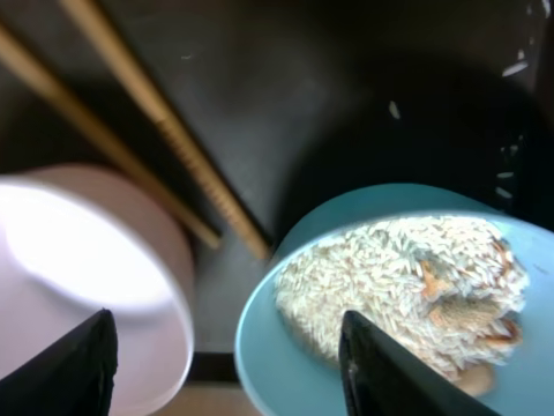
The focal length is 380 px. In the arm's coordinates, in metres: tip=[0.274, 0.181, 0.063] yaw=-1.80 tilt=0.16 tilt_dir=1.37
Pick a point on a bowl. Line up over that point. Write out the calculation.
Bowl: at (546, 381)
Spot straight below the gripper: (253, 217)
Offset right in the image ~ 0.114 m
Offset up in the image ~ -0.046 m
Image right, in the arm's axes = (cos(yaw), sin(yaw)) = (cos(-1.80), sin(-1.80)) = (-0.227, -0.974)
Image up, in the arm's axes = (-sin(yaw), cos(yaw)) = (0.974, -0.227)
Move = offset right * image right + offset up * image up = 0.114 * (-0.227, -0.974) + (-0.046) * (0.974, -0.227) = (-0.071, -0.101) m
New position = tip + move = (0.274, 0.181) + (-0.071, -0.101) = (0.203, 0.080) m
Length of the move = sqrt((-0.071)**2 + (-0.101)**2) = 0.123 m
Lined up before the move (within 0.02 m)? 0.123 >= 0.02, so no
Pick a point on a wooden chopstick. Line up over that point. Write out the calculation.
Wooden chopstick: at (95, 131)
Spot straight below the gripper: (253, 217)
Offset right in the image ~ -0.067 m
Offset up in the image ~ 0.035 m
Image right, in the arm's axes = (cos(yaw), sin(yaw)) = (cos(-1.80), sin(-1.80)) = (-0.227, -0.974)
Image up, in the arm's axes = (-sin(yaw), cos(yaw)) = (0.974, -0.227)
Move = offset right * image right + offset up * image up = -0.067 * (-0.227, -0.974) + 0.035 * (0.974, -0.227) = (0.049, 0.057) m
New position = tip + move = (0.274, 0.181) + (0.049, 0.057) = (0.323, 0.238) m
Length of the move = sqrt(0.049**2 + 0.057**2) = 0.075 m
Lined up before the move (within 0.02 m)? 0.075 >= 0.02, so no
